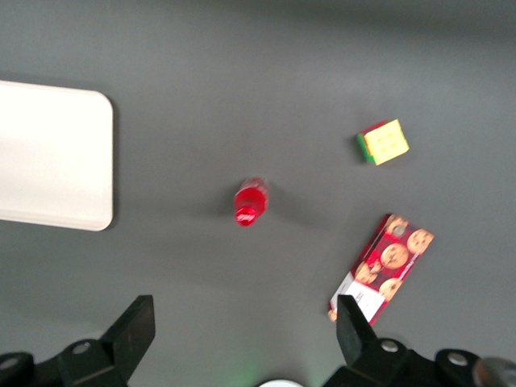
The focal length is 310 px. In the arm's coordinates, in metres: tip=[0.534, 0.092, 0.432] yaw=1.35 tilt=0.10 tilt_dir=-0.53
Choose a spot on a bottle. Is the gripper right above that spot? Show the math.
Bottle: at (251, 197)
Going straight down, the gripper lands at: (264, 170)
Offset right in the image ≈ -0.016 m
Offset up in the image ≈ -0.022 m
Image right, in the arm's axes = (cos(yaw), sin(yaw)) = (cos(1.35), sin(1.35)) = (0.219, 0.976)
Image up, in the arm's axes = (-sin(yaw), cos(yaw)) = (-0.976, 0.219)
Move = offset right · image right + offset up · image up = -0.016 · (0.219, 0.976) + (-0.022) · (-0.976, 0.219) = (0.018, -0.020) m
Goal = tip + move = (0.534, 0.092) + (0.018, -0.020) = (0.552, 0.072) m
Length of the move = √(0.018² + (-0.020)²) = 0.027 m
Lined up (within 0.02 m)? 0.027 ≥ 0.02, so no
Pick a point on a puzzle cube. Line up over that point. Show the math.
Puzzle cube: at (382, 141)
Going straight down, the gripper lands at: (264, 170)
Offset right in the image ≈ 0.201 m
Offset up in the image ≈ 0.054 m
Image right, in the arm's axes = (cos(yaw), sin(yaw)) = (cos(1.35), sin(1.35)) = (0.219, 0.976)
Image up, in the arm's axes = (-sin(yaw), cos(yaw)) = (-0.976, 0.219)
Move = offset right · image right + offset up · image up = 0.201 · (0.219, 0.976) + 0.054 · (-0.976, 0.219) = (-0.009, 0.208) m
Goal = tip + move = (0.534, 0.092) + (-0.009, 0.208) = (0.525, 0.300) m
Length of the move = √((-0.009)² + 0.208²) = 0.208 m
Lined up to begin with (within 0.02 m)? 0.208 ≥ 0.02, so no
